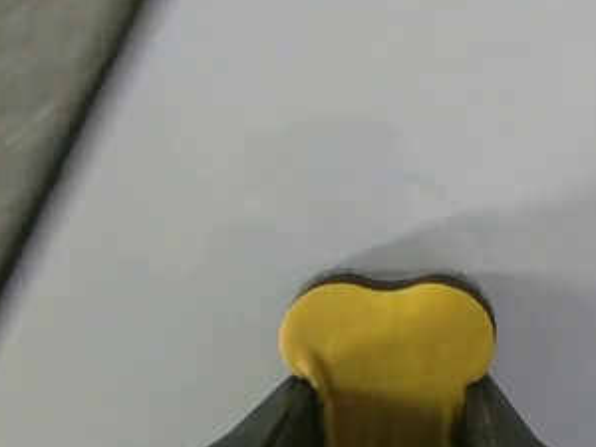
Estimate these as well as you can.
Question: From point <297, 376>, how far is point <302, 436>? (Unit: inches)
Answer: 0.7 inches.

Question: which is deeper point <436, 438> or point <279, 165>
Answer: Point <279, 165>.

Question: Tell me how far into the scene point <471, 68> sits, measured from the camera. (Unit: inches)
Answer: 5.9 inches.

